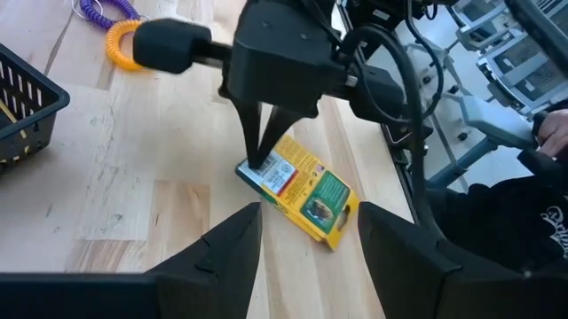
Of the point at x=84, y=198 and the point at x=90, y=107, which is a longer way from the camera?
The point at x=90, y=107.

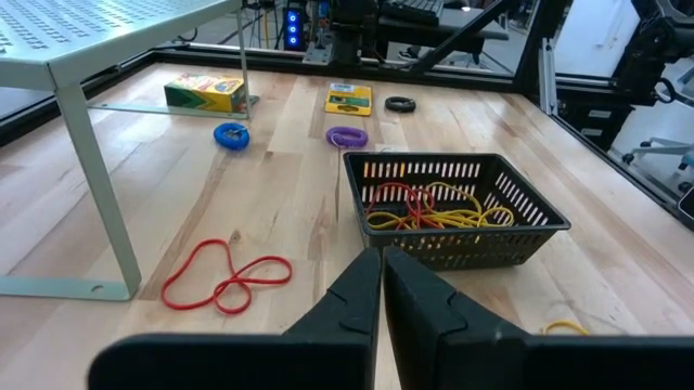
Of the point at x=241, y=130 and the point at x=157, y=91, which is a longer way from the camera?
The point at x=157, y=91.

